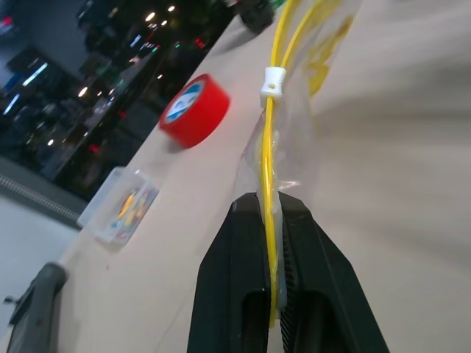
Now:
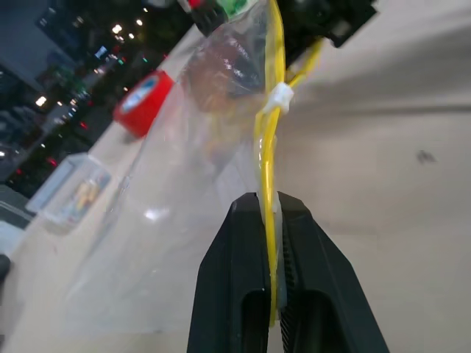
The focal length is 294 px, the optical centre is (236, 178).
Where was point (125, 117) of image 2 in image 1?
[171, 126]
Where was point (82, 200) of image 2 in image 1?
[131, 216]
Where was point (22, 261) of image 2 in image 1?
[76, 273]
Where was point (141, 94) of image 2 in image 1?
[187, 101]
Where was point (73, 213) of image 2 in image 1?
[123, 229]
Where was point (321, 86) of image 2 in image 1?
[411, 108]
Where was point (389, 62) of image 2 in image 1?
out of view
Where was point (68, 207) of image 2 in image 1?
[117, 221]
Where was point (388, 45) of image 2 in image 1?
out of view
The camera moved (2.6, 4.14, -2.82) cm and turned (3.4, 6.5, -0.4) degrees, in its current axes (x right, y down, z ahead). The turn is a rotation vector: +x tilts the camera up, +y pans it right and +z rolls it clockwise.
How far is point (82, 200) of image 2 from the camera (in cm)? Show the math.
Same point in image 1: (131, 216)
Lens distortion: small
Corrected for the turn = (131, 216) rotated by (-3.4, -6.5, 0.4) degrees = (90, 235)
Parallax in y = 235 − 200 = 35 px
Pixels from centre = 235 − 178 = 57 px
Depth = (focal length × move down − pixels from centre × move ahead) / parallax = (294 × 4.14 − 57 × (-2.82)) / 35 = (1217.16 − (-160.74)) / 35 = 1377.9 / 35 = 39.4 cm
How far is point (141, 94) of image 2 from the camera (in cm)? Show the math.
Same point in image 1: (187, 101)
Lens distortion: small
Corrected for the turn = (187, 101) rotated by (-3.4, -6.5, 0.4) degrees = (153, 117)
Parallax in y = 117 − 94 = 23 px
Pixels from centre = 117 − 178 = -61 px
Depth = (focal length × move down − pixels from centre × move ahead) / parallax = (294 × 4.14 − (-61) × (-2.82)) / 23 = (1217.16 − 172.02) / 23 = 1045.14 / 23 = 45.4 cm
